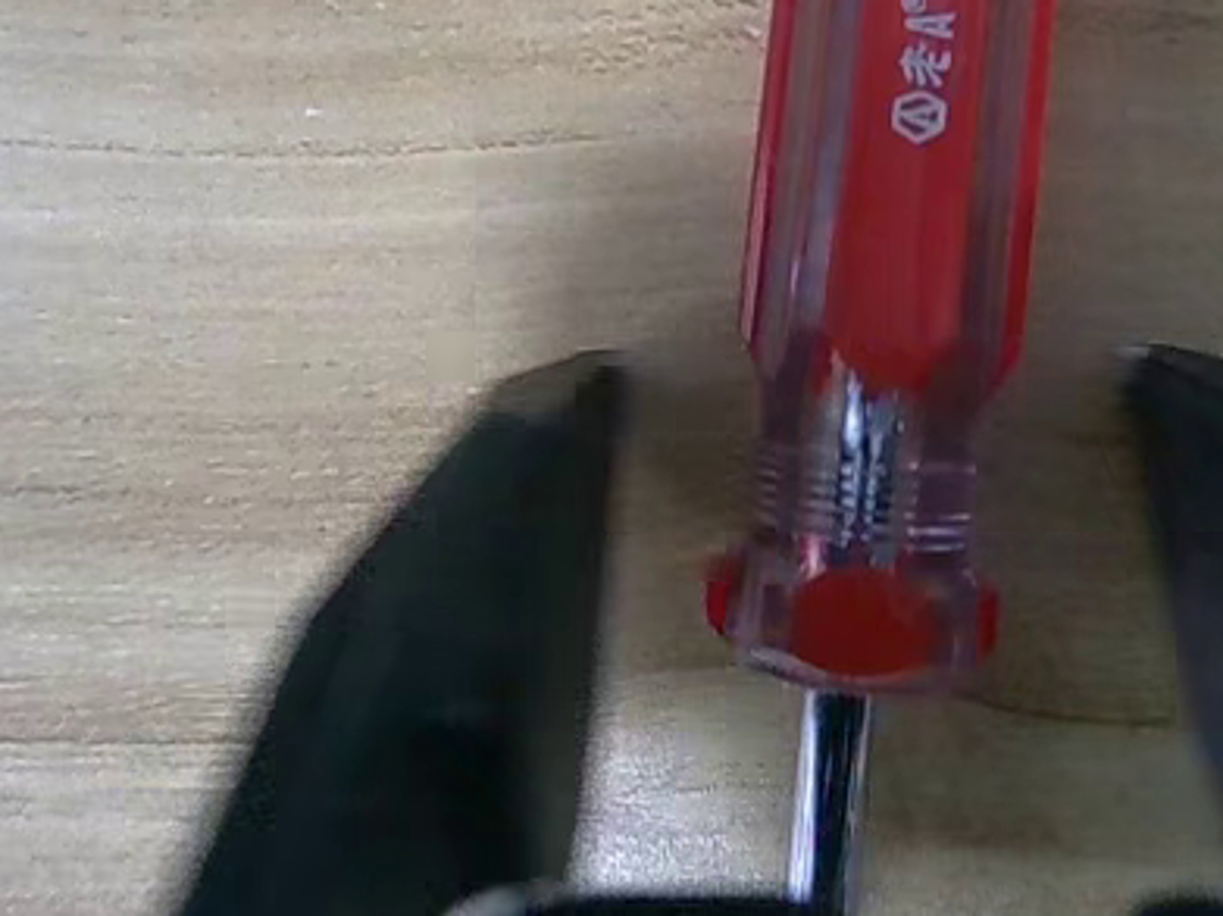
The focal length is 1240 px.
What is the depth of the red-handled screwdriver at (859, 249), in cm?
9.8
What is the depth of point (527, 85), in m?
0.118
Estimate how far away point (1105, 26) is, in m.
0.114
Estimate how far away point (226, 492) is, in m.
0.114
